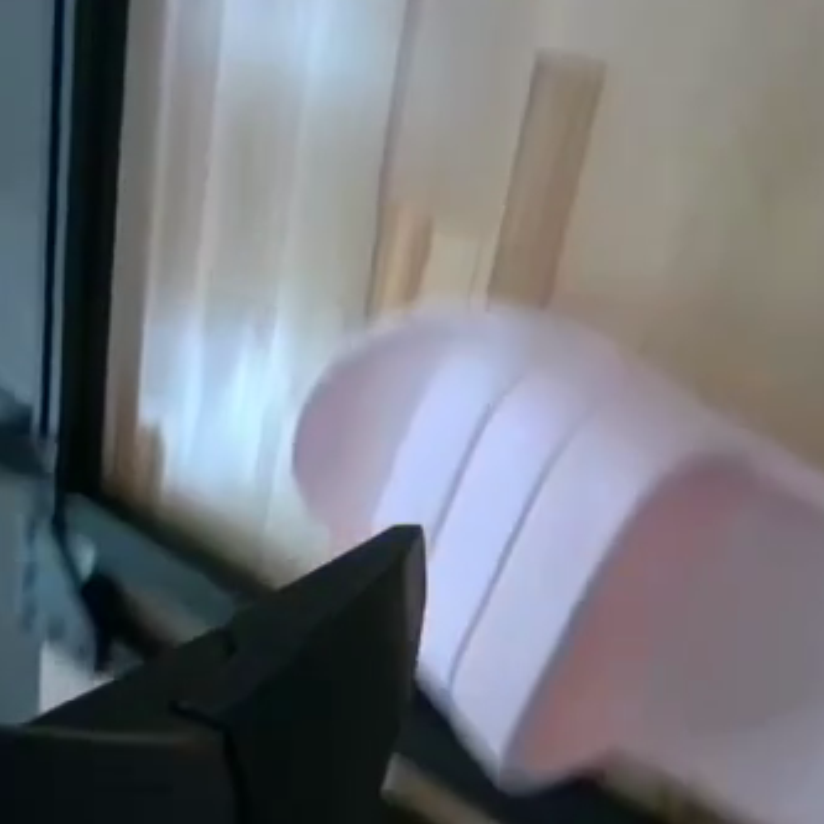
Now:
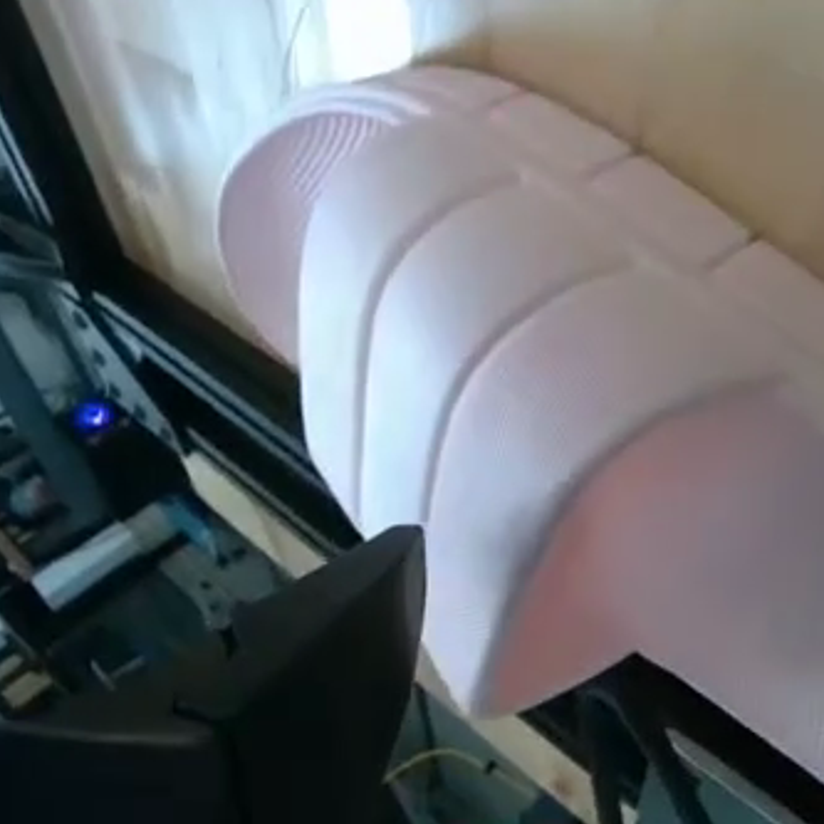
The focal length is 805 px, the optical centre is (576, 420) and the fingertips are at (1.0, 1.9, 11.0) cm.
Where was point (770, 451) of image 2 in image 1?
[746, 518]
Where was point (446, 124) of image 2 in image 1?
[535, 323]
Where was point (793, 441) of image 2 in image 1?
[761, 508]
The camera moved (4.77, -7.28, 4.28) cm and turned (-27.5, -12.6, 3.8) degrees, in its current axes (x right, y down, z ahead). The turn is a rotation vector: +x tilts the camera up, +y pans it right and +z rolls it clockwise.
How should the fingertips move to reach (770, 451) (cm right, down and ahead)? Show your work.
Same point in image 1: (746, 518)
Lens distortion: small
With the camera's turn undone = (746, 518) rotated by (27.5, 12.6, -3.8) degrees = (958, 88)
Parallax in y = 88 - 451 = -363 px
Pixels from centre = 88 - 420 = -332 px
Depth = (focal length × move down - pixels from centre × move ahead) / parallax = (805 × (-7.28) - (-332) × 4.28) / (-363) = (-5860.4 - (-1420.96)) / (-363) = -4439.44 / (-363) = 12.2 cm
Right of the camera = (x - centre x) × depth / focal length = (770 - 576) × 12.2 / 805 = 2.9 cm
Down from the camera = (y - centre y) × depth / focal length = (451 - 420) × 12.2 / 805 = 0.5 cm
Offset = (right, down, depth) - fingertips = (2.9, 0.5, 12.2) - (1.0, 1.9, 11.0) = (1.9, -1.4, 1.2) cm
Is that point where the fingertips would close? no
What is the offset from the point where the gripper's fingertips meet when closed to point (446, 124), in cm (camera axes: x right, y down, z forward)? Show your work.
Same point in image 1: (535, 323)
Lens distortion: small
With the camera's turn undone = (535, 323) rotated by (27.5, 12.6, -3.8) degrees = (704, -140)
Parallax in y = -140 - 124 = -264 px
Pixels from centre = -140 - 420 = -560 px
Depth = (focal length × move down - pixels from centre × move ahead) / parallax = (805 × (-7.28) - (-560) × 4.28) / (-264) = (-5860.4 - (-2396.8)) / (-264) = -3463.6 / (-264) = 13.1 cm
Right of the camera = (x - centre x) × depth / focal length = (446 - 576) × 13.1 / 805 = -2.1 cm
Down from the camera = (y - centre y) × depth / focal length = (124 - 420) × 13.1 / 805 = -4.8 cm
Offset = (right, down, depth) - fingertips = (-2.1, -4.8, 13.1) - (1.0, 1.9, 11.0) = (-3.1, -6.7, 2.1) cm
Is that point where the fingertips would close? no
